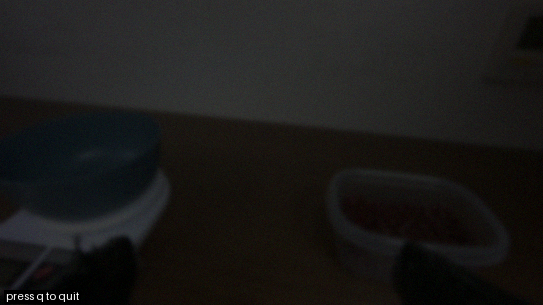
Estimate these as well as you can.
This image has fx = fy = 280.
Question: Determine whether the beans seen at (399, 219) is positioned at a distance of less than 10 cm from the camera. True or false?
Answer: False.

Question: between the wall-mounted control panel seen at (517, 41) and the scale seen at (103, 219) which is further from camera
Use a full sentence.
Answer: Between the wall-mounted control panel seen at (517, 41) and the scale seen at (103, 219), the more distant from the lens is the wall-mounted control panel.

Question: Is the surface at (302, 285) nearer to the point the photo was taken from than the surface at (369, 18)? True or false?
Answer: True.

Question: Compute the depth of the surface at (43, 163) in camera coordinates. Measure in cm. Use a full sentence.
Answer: The surface at (43, 163) has a depth from the camera of 33.4 cm.

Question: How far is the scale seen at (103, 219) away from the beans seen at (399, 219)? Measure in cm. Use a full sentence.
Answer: The straight-line distance between the scale seen at (103, 219) and the beans seen at (399, 219) is 32.3 cm.

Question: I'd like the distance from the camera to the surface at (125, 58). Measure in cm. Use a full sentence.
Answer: From where the picture was taken, the surface at (125, 58) is about 60.9 cm away.

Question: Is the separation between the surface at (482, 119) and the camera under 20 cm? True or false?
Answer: False.

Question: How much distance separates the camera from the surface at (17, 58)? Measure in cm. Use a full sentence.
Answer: The surface at (17, 58) has a depth from the camera of 64.4 cm.

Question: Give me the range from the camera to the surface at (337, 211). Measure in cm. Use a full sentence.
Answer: Seen from the camera, the surface at (337, 211) lies at a depth of 26.5 cm.

